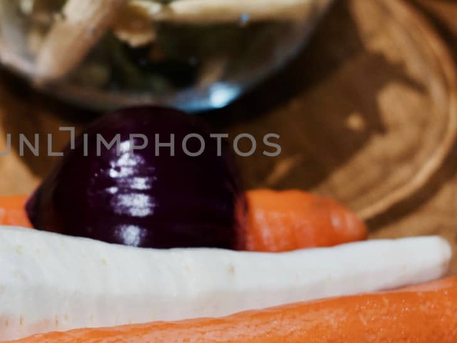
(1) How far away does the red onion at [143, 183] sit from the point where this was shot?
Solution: 51.8 centimetres
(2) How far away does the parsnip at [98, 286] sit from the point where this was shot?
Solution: 48.8 centimetres
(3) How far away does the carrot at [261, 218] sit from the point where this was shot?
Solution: 54.9 centimetres
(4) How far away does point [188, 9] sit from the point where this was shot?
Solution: 55.0 centimetres
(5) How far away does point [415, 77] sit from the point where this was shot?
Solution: 66.1 centimetres
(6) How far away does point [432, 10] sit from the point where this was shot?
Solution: 69.6 centimetres
